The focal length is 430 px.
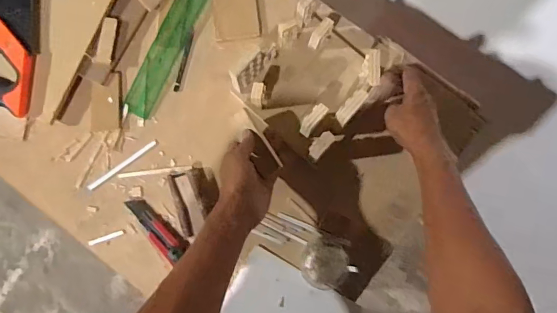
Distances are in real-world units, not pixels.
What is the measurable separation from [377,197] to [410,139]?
0.147 metres

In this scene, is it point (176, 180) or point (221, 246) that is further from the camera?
point (176, 180)

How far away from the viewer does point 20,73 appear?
632 millimetres

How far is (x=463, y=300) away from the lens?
1.317 feet

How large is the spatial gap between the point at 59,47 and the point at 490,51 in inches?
35.41

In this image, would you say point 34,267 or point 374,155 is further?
point 34,267

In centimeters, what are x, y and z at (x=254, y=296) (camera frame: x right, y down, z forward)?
(-3.7, 21.0, 65.5)

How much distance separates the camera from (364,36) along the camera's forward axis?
697 mm

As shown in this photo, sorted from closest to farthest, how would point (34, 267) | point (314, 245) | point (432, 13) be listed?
point (314, 245), point (432, 13), point (34, 267)

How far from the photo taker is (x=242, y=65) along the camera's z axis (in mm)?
563

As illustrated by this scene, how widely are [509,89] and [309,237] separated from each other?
66.7cm

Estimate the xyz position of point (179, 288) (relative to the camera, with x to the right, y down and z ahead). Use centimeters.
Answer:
(-10.3, 13.7, 45.1)

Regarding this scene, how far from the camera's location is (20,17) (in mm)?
649

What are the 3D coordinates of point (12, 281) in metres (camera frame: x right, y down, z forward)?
(-0.913, 0.428, 1.481)

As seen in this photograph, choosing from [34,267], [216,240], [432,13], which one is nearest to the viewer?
[216,240]

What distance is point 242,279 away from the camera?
65.7 cm

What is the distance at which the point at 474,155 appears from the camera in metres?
1.115

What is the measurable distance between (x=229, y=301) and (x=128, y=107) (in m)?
0.340

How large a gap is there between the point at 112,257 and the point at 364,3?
32.69 inches

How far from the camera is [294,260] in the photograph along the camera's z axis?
25.74 inches

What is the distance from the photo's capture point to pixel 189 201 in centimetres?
65.8

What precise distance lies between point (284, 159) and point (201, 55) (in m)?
0.215

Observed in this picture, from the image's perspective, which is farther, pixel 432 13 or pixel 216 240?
pixel 432 13
